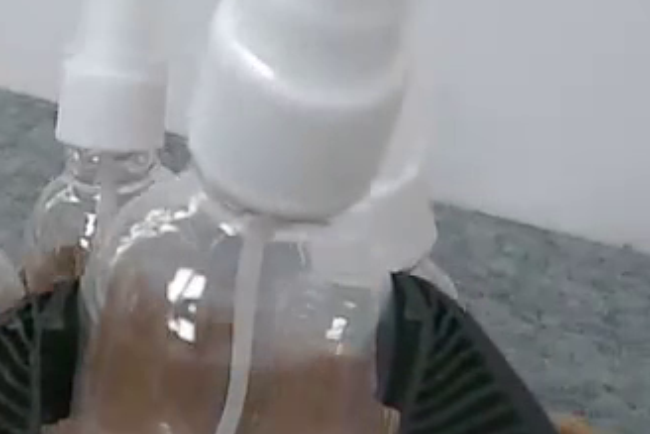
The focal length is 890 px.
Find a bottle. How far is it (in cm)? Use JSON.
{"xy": [109, 127], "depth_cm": 18.5}
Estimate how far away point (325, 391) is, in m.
0.117
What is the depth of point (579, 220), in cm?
35.7
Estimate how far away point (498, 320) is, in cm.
31.1
